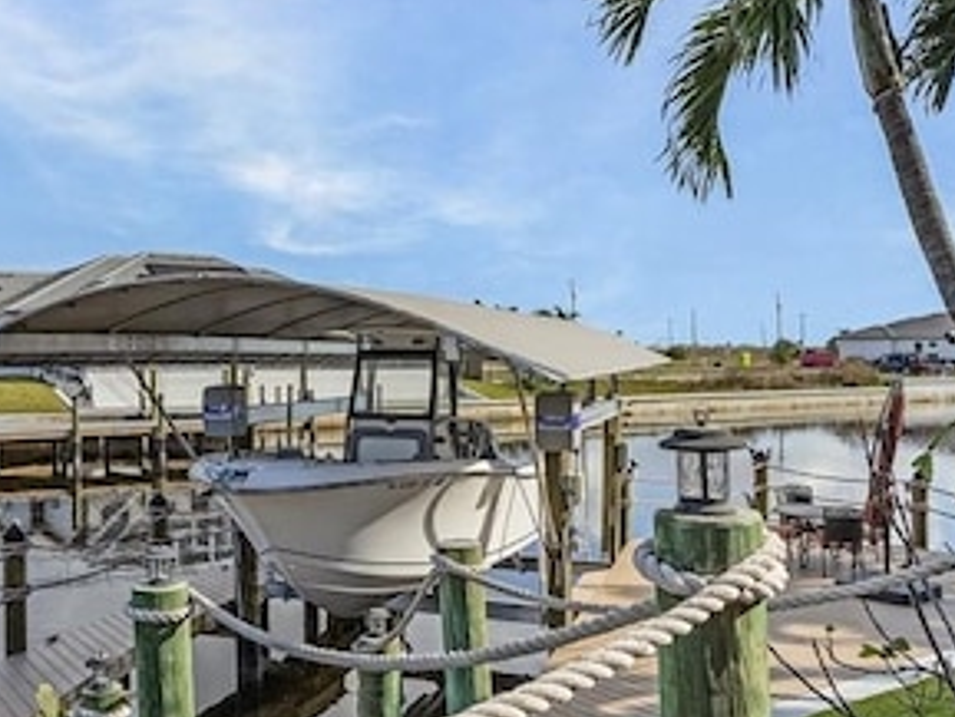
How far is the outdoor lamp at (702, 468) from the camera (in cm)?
171.0
